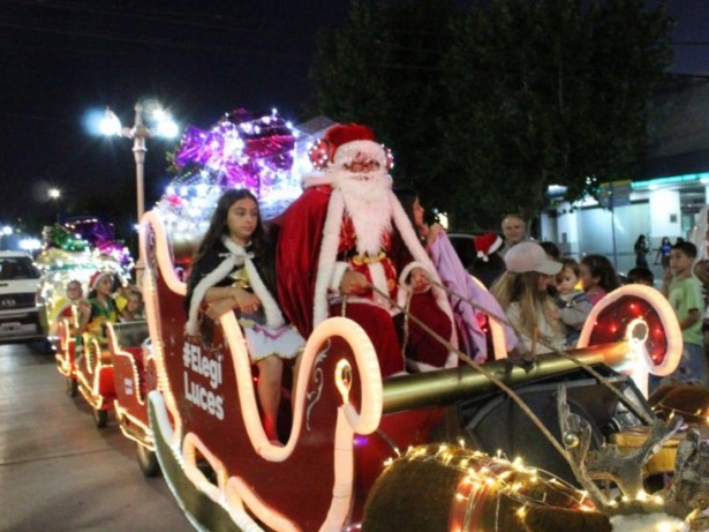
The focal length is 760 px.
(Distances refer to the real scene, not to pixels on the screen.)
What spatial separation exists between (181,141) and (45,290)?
8.58 meters

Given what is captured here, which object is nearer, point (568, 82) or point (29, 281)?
point (29, 281)

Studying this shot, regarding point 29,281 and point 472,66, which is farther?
point 472,66

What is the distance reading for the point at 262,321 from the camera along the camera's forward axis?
3.94m

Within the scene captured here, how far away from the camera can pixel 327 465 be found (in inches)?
106

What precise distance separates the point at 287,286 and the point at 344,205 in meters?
0.49

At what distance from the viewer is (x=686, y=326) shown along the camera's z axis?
18.1ft

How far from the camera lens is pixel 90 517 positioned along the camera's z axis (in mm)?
5252

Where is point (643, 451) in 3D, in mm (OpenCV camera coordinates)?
(698, 448, 1814)

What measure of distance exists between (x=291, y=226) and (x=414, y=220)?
837 mm

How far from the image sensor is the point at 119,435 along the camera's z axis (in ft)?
25.7

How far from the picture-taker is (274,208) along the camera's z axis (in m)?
5.85

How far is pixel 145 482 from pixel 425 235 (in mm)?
3273

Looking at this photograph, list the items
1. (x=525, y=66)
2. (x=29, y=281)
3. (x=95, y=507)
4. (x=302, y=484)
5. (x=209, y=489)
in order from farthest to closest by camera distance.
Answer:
(x=525, y=66), (x=29, y=281), (x=95, y=507), (x=209, y=489), (x=302, y=484)

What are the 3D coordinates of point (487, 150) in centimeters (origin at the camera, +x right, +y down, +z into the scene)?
(334, -291, 1902)

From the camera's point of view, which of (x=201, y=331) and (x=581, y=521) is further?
(x=201, y=331)

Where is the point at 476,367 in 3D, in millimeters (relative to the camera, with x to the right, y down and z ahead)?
(413, 343, 2552)

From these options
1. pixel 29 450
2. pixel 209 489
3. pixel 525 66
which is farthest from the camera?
pixel 525 66

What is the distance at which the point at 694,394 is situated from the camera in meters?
3.17

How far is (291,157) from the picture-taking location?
19.3 feet

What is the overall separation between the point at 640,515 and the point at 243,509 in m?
2.19

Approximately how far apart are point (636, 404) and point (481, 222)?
21.9 meters

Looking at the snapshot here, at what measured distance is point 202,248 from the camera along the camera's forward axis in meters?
4.18
